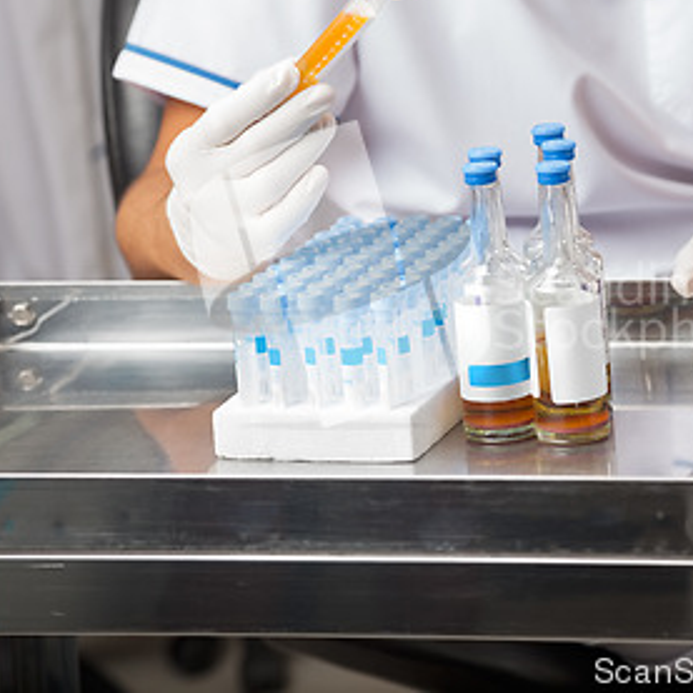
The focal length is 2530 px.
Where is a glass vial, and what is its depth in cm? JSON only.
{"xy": [566, 323], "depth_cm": 135.7}
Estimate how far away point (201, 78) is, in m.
1.942
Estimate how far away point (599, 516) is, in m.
1.260
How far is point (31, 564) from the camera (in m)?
1.305
